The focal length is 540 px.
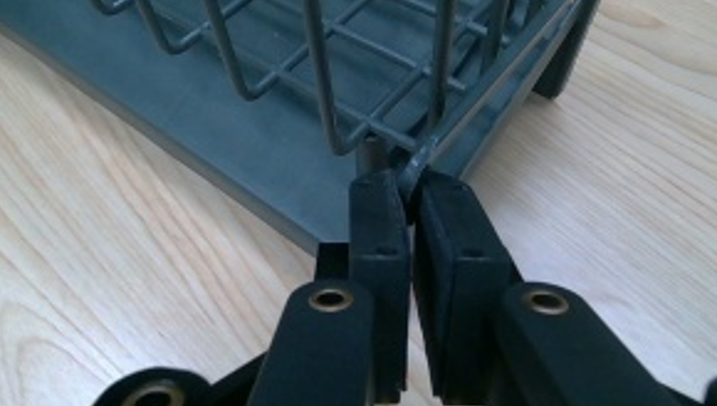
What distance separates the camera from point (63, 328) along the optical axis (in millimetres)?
156

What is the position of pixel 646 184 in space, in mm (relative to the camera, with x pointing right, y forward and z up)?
(86, 159, 6)

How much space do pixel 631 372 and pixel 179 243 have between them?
137 mm

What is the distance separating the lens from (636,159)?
164 millimetres

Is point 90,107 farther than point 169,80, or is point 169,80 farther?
point 90,107

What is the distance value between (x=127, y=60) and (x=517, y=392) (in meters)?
0.16

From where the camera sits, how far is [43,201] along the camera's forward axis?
0.18m

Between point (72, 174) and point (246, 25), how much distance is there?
7.8cm

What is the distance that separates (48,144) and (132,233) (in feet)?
0.18

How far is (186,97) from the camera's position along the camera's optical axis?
0.17 m

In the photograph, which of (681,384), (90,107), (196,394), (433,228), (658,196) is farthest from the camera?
(90,107)

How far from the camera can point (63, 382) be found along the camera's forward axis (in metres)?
0.15

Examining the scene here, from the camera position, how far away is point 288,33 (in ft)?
0.58

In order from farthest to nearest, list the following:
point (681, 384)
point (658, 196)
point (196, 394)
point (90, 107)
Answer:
point (90, 107), point (658, 196), point (681, 384), point (196, 394)

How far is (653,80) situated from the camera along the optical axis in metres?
0.18

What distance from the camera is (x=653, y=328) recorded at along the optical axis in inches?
5.49

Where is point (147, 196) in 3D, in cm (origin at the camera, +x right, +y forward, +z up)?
(-6.9, 17.5, 0.2)

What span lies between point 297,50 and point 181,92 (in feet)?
0.13

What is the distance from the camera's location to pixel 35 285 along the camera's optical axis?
0.536 feet

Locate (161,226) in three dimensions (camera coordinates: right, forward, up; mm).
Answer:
(-62, 169, -7)

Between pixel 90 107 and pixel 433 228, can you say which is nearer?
pixel 433 228

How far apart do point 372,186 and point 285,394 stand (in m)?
0.05
